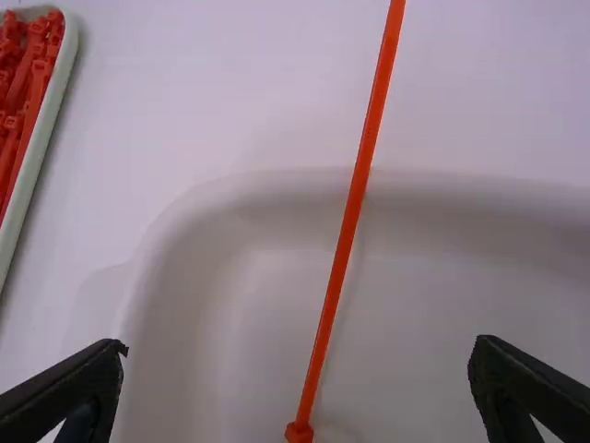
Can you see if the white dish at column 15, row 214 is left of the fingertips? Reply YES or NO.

YES

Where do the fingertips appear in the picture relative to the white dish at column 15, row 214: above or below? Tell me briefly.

The fingertips appear below the white dish at column 15, row 214 in the picture.

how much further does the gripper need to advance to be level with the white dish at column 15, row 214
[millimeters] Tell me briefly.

123 mm more.

